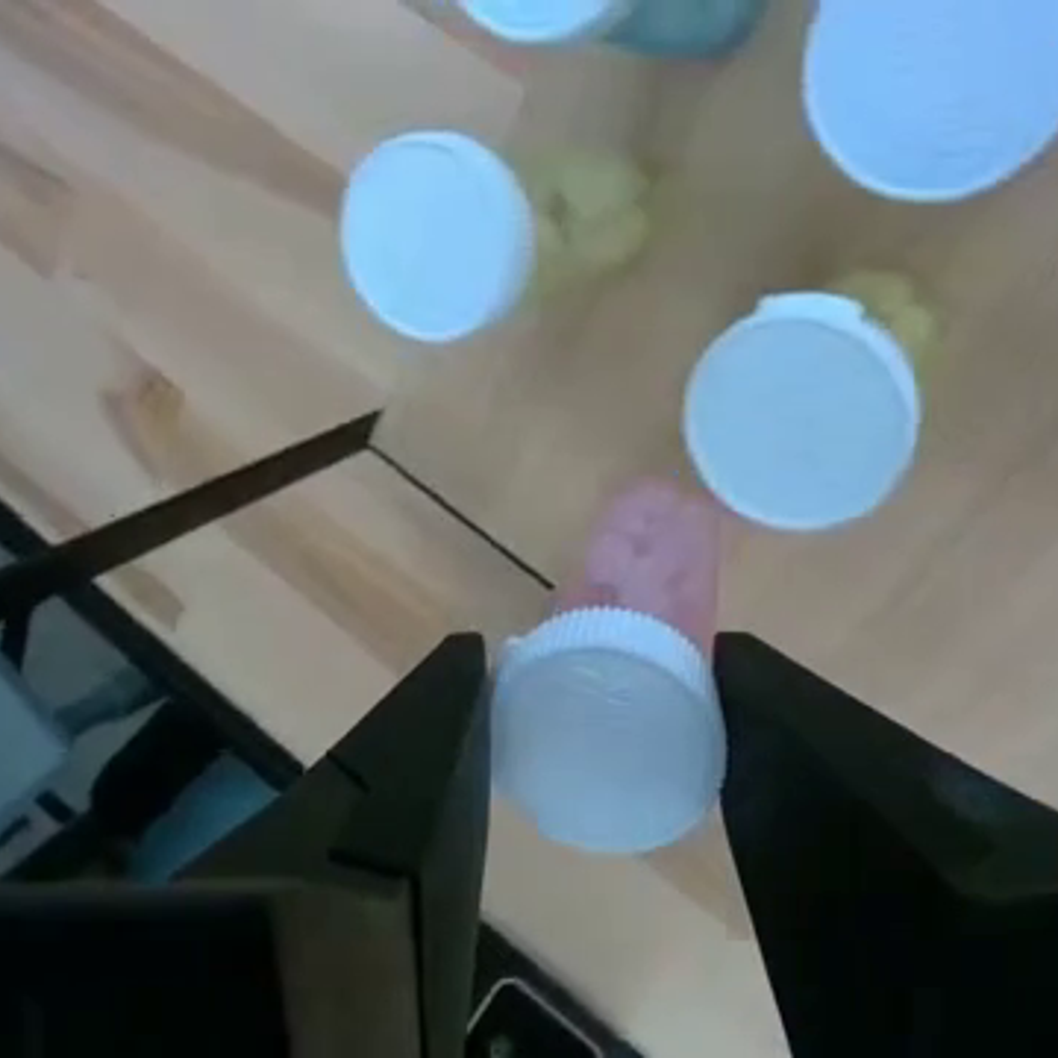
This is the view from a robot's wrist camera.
Question: Not the length, the width: how wide is the small bottle at (x=474, y=233) in m? No need to be exact.
Answer: About 0.02 m

Question: For the small bottle at (x=474, y=233) and the cap at (x=606, y=703), whose distance to the camera is larger?
Answer: The small bottle

Question: Quick check: how far is the cap at (x=606, y=703) from the small bottle at (x=474, y=233) in m? No need to be exact.
Answer: About 0.06 m

